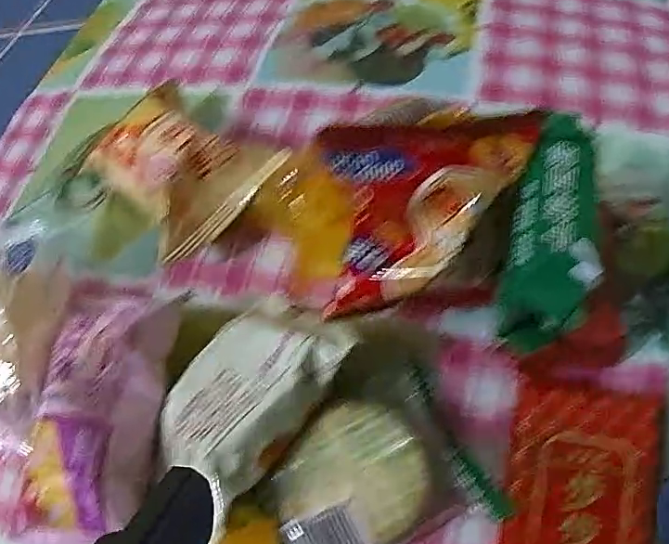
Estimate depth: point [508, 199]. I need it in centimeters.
approx. 16.6 centimeters

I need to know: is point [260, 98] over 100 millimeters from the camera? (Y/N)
Y

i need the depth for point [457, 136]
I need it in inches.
approx. 6.4 inches

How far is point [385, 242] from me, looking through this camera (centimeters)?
approx. 17.7 centimeters

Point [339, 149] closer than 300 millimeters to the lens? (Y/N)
Y

